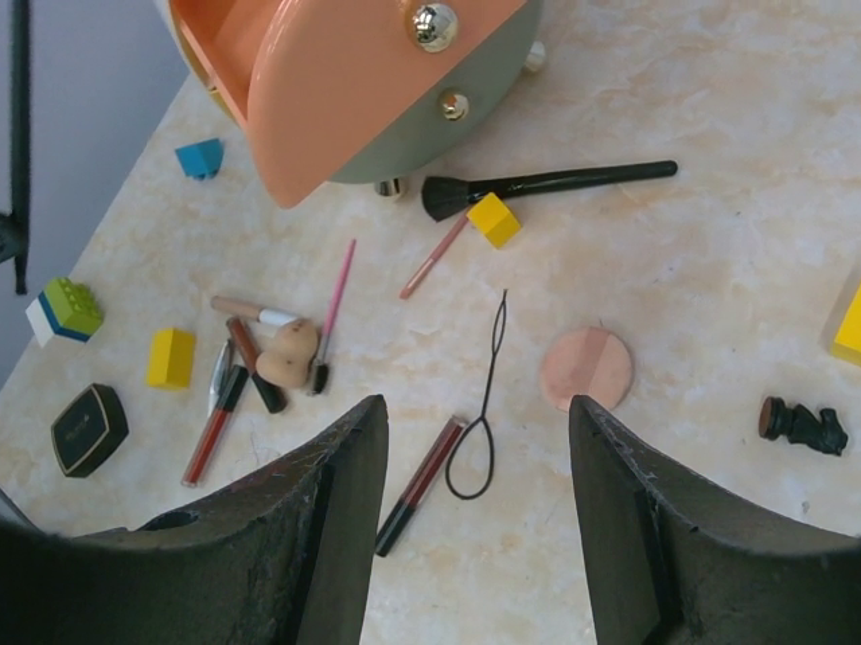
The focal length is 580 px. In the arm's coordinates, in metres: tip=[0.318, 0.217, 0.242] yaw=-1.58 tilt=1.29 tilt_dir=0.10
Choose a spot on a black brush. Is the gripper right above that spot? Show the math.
Black brush: pixel (452, 194)
Where the gripper would land: (629, 501)
Gap right in the image ≈ -0.109 m
Gap up in the image ≈ 0.229 m
Image right, in the arm's axes = (cos(yaw), sin(yaw)) = (cos(-1.58), sin(-1.58)) = (-0.009, -1.000)
Image up, in the arm's axes = (-sin(yaw), cos(yaw)) = (1.000, -0.009)
Move = gap right × image right + gap up × image up = -0.109 × (-0.009, -1.000) + 0.229 × (1.000, -0.009) = (0.230, 0.107) m
Target = tip + move = (0.318, 0.217) + (0.230, 0.107) = (0.548, 0.324) m
Distance to move = √(0.230² + 0.107²) = 0.254 m
Lined up (within 0.02 m)? 0.254 ≥ 0.02, so no
